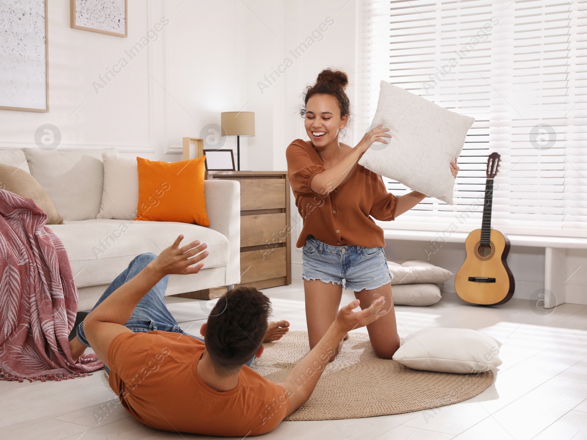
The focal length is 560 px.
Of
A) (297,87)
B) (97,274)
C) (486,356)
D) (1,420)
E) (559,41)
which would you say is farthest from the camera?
(297,87)

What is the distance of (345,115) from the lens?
86.6 inches

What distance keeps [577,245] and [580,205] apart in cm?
35

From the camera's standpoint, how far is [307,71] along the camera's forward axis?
14.3ft

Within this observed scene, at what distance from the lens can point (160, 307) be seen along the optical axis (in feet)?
6.01

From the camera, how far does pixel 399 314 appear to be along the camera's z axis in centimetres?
324

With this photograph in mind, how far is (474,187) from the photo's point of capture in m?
3.84

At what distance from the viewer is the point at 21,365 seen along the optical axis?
2.04 m

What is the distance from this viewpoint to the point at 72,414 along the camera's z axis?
168 centimetres

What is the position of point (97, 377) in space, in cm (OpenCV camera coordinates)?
(-71, 57, 204)

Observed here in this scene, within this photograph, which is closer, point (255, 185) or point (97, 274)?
point (97, 274)

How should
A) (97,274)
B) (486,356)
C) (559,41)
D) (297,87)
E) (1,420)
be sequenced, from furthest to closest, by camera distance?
(297,87) → (559,41) → (97,274) → (486,356) → (1,420)

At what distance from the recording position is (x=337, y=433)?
1.54 meters

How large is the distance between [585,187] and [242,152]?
2472 mm

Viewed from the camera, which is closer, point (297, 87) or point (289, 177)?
point (289, 177)

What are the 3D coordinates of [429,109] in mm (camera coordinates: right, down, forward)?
(518, -422, 2133)

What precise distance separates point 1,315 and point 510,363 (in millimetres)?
1951

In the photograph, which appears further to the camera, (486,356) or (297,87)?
(297,87)

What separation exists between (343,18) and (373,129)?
2396 mm

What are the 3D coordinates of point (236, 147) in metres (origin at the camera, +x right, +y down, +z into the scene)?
(-0.44, -0.57, 4.42)

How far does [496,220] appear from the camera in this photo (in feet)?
12.4

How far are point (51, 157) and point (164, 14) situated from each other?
4.86 feet

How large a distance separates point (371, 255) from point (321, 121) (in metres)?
0.55
